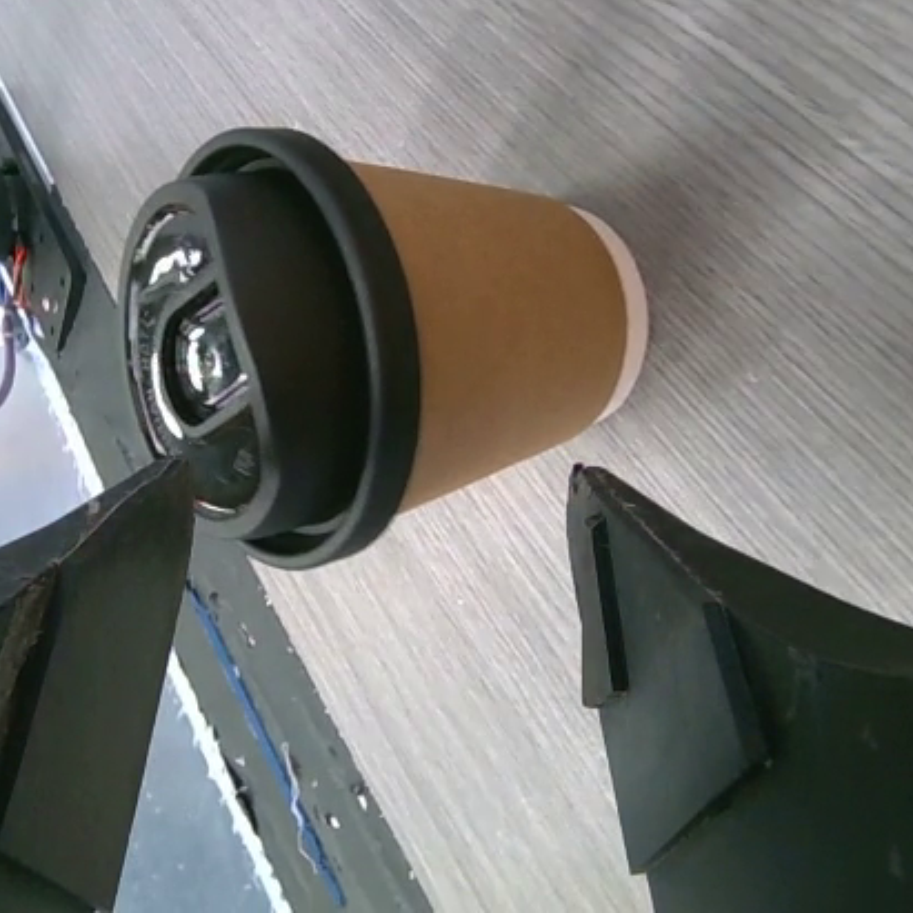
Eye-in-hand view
Is 1 centimetre more than the distance from the fingertips to the cup?
no
